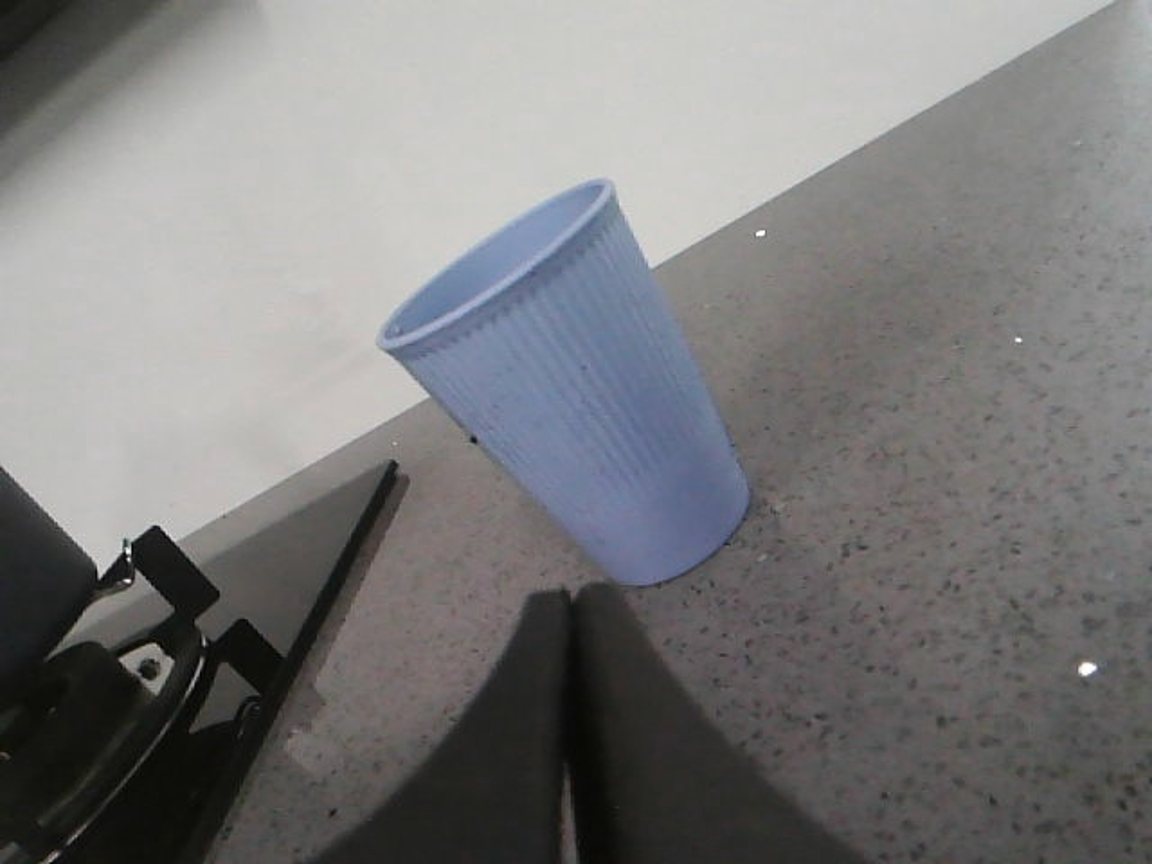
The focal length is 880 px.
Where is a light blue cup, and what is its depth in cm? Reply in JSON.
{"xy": [567, 386], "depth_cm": 23.0}
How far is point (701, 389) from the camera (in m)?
0.260
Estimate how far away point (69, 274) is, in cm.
58.9
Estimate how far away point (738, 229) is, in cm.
50.4
